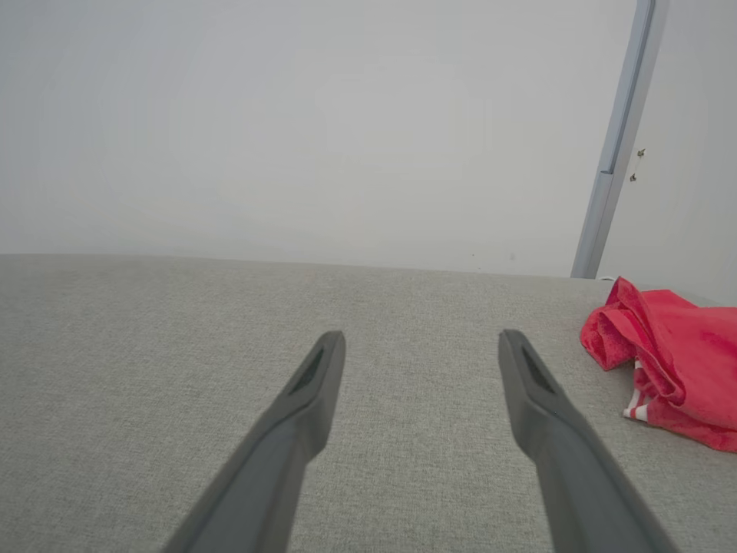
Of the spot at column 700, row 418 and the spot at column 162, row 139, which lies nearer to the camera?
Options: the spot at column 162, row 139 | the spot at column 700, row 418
the spot at column 700, row 418
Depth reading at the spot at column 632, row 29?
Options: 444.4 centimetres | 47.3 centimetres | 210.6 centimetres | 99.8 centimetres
47.3 centimetres
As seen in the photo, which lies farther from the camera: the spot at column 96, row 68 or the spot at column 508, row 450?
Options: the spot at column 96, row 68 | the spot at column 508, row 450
the spot at column 96, row 68
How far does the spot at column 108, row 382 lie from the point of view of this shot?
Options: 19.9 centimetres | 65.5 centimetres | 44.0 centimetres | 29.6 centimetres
29.6 centimetres
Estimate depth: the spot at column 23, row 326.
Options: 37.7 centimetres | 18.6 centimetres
37.7 centimetres
